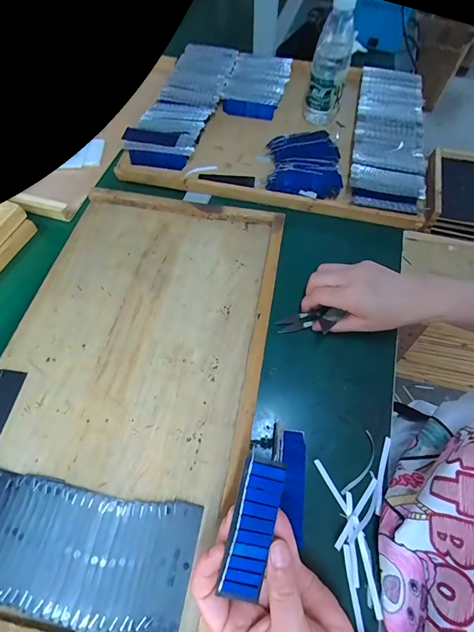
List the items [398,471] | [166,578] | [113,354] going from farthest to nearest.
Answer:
[113,354] → [398,471] → [166,578]

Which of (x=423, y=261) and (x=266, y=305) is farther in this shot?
(x=423, y=261)

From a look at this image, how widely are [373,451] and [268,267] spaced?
247 millimetres

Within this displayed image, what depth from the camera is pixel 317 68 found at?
51.6 centimetres

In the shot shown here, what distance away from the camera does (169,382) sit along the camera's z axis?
35.8 cm

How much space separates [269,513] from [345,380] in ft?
0.62

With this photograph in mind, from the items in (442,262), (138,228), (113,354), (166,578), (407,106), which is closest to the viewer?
(166,578)

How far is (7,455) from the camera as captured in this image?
0.32 meters

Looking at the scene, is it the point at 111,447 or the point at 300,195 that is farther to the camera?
the point at 300,195

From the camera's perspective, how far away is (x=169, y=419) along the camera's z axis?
34.0cm

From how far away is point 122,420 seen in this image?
1.117 feet

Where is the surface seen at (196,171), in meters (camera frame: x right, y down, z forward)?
(-0.067, -0.235, 0.513)

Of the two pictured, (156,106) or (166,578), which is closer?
(166,578)

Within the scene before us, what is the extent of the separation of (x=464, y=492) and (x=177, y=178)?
50.8cm

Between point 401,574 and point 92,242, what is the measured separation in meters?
0.51

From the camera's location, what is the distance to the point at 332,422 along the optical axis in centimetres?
34.5

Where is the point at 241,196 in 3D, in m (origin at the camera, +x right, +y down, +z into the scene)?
(0.006, -0.186, 0.489)

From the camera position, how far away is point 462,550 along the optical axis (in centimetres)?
23.4

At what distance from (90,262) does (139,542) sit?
1.101ft

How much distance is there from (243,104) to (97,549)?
67.4 cm

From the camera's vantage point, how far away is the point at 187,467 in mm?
319

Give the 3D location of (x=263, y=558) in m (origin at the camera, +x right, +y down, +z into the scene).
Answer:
(0.018, 0.165, 0.215)

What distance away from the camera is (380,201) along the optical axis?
17.56 inches
